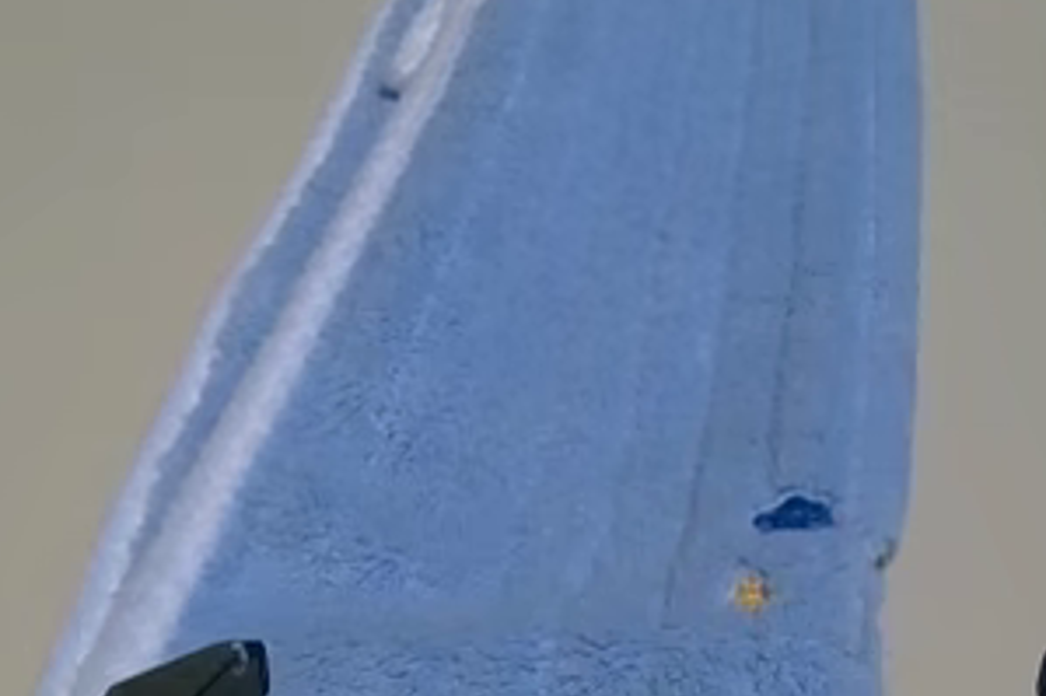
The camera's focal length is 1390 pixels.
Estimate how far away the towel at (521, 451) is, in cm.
21.2
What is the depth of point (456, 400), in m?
0.212
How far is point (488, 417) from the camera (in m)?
0.210
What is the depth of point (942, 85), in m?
0.283
